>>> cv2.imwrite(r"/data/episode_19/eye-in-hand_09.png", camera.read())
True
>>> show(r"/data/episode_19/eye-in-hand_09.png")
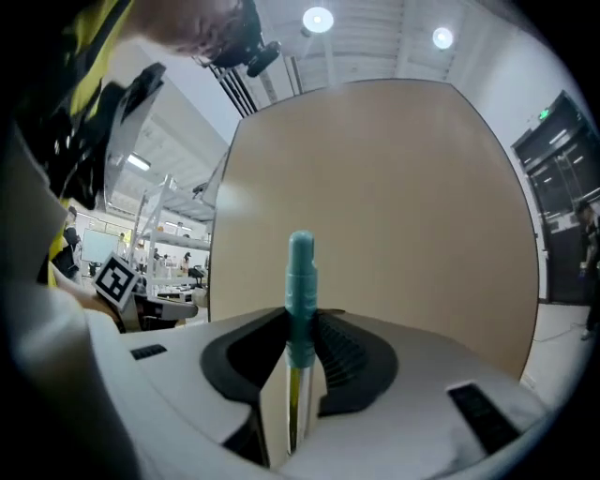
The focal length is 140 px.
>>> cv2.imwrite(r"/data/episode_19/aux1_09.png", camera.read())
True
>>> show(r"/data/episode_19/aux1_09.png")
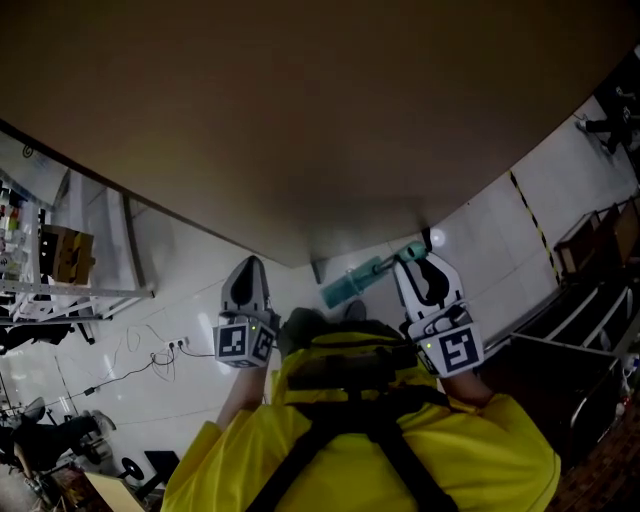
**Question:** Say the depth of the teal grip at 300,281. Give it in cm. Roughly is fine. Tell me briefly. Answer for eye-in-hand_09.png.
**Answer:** The depth is 9cm.

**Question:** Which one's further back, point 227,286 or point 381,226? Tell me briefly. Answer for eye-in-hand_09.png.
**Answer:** Probably point 227,286.

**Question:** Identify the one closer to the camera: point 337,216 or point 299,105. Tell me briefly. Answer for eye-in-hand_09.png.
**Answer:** Point 337,216 is in front.

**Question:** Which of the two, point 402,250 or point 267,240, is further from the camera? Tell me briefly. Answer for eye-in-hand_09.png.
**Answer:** Point 267,240 is further.

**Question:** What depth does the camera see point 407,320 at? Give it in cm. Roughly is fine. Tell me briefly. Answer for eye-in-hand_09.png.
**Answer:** Point 407,320 sits about 20cm away.

